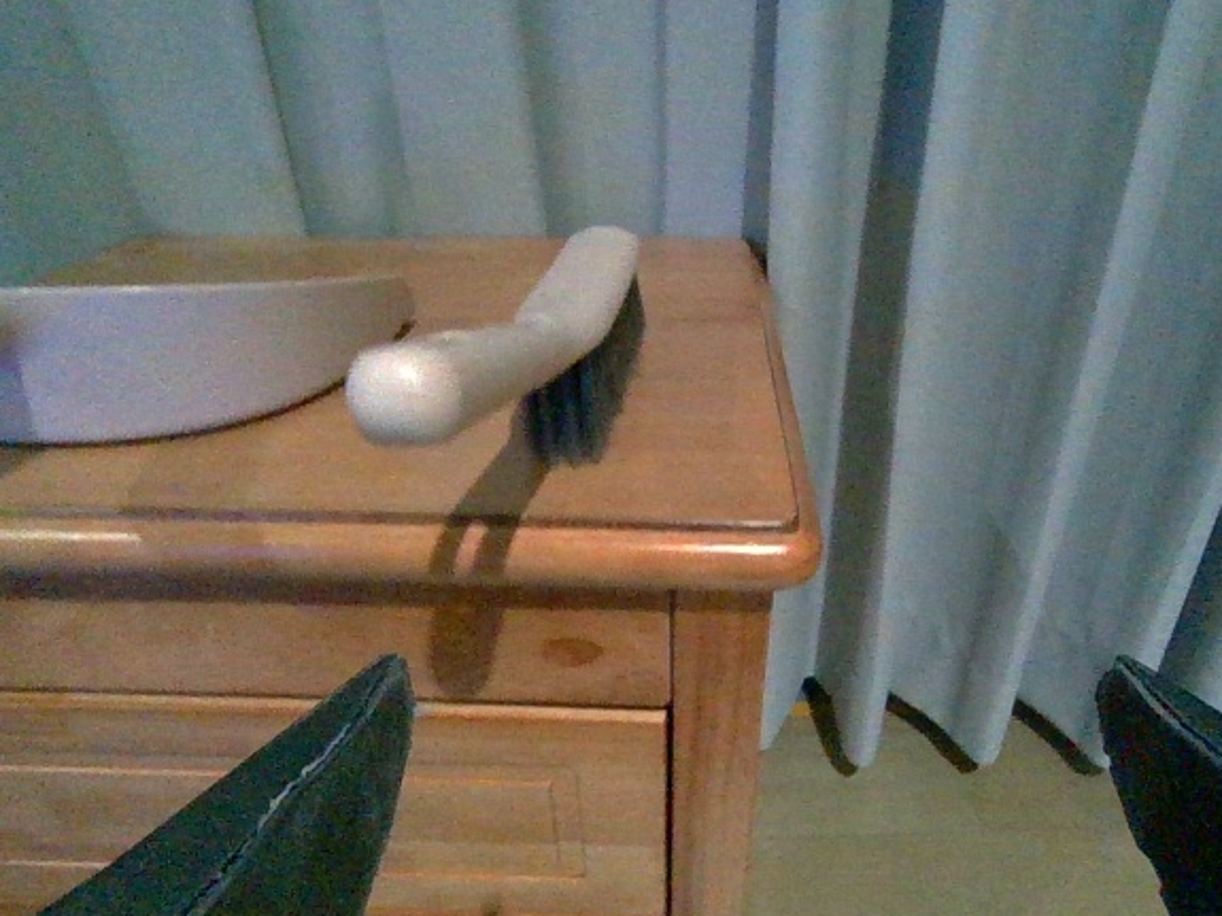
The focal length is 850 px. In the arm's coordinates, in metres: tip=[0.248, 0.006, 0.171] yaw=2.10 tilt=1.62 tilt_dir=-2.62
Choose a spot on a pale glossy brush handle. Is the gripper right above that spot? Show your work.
Pale glossy brush handle: pixel (421, 387)
Going straight down, the gripper lands: below the picture
Gap right in the picture ≈ -0.064 m
Gap up in the picture ≈ 0.095 m
Picture right, in the arm's axes = (cos(yaw), sin(yaw)) = (cos(2.10), sin(2.10)) = (-0.505, 0.863)
Picture up, in the arm's axes = (-sin(yaw), cos(yaw)) = (-0.863, -0.505)
Move = gap right × picture right + gap up × picture up = -0.064 × (-0.505, 0.863) + 0.095 × (-0.863, -0.505) = (-0.050, -0.103) m
Goal = tip + move = (0.248, 0.006) + (-0.050, -0.103) = (0.198, -0.097) m
Distance to move = √((-0.050)² + (-0.103)²) = 0.114 m
Lined up (within 0.02 m)? 0.114 ≥ 0.02, so no
